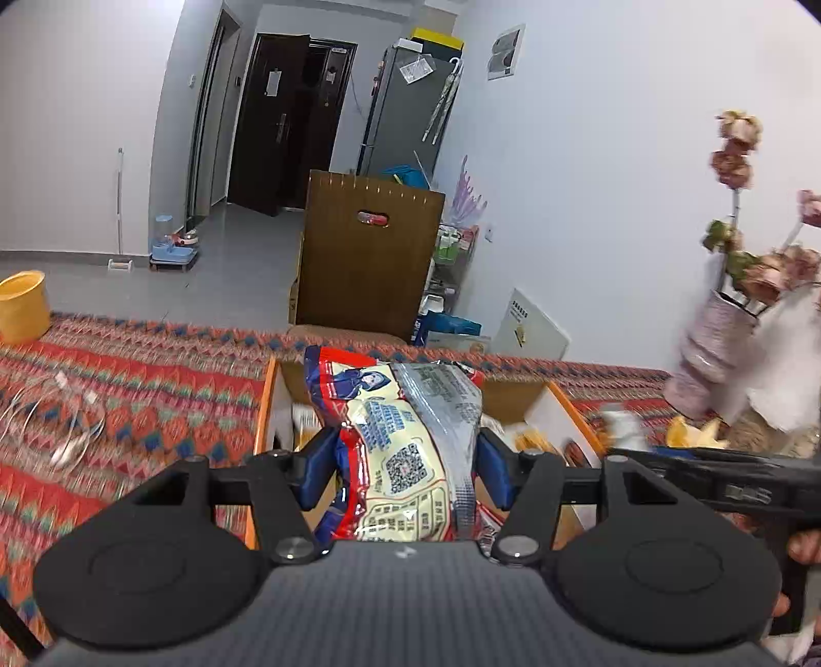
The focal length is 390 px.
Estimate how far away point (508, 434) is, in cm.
42.3
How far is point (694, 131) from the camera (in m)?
0.670
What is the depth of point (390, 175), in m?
2.534
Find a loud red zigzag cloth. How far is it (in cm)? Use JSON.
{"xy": [129, 370], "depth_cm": 37.2}
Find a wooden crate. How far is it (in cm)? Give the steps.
Pixel: (370, 247)
Edges: (354, 330), (378, 178)
Size in pixels = √((378 - 354)² + (330 - 178)²) = 154 px
Real size ≈ 45.1 cm
Distance from the camera = focal length · real size / size in pixels = 390 · 45.1 / 154 = 114.2 cm
